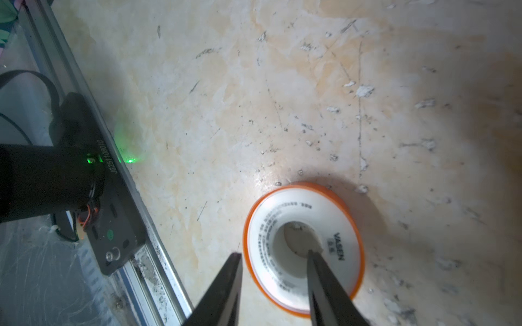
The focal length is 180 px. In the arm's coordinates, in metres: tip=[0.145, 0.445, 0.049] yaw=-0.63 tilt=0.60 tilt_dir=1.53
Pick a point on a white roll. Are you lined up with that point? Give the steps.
White roll: pixel (338, 223)
Where the gripper would land, going straight down: (277, 250)
Error right in the image: about 0.034 m
Error up in the image: about 0.019 m
Image right, in the arm's axes = (cos(yaw), sin(yaw)) = (cos(-0.63), sin(-0.63)) = (0.808, -0.589)
Image up, in the arm's axes = (-sin(yaw), cos(yaw)) = (0.589, 0.808)
Move = error right * image right + error up * image up = 0.034 * (0.808, -0.589) + 0.019 * (0.589, 0.808) = (0.039, -0.005) m
New position = tip + move = (0.145, 0.445) + (0.039, -0.005) = (0.184, 0.440) m
Length of the move = sqrt(0.039^2 + (-0.005)^2) = 0.039 m
Lined up (within 0.02 m)? 0.039 >= 0.02, so no
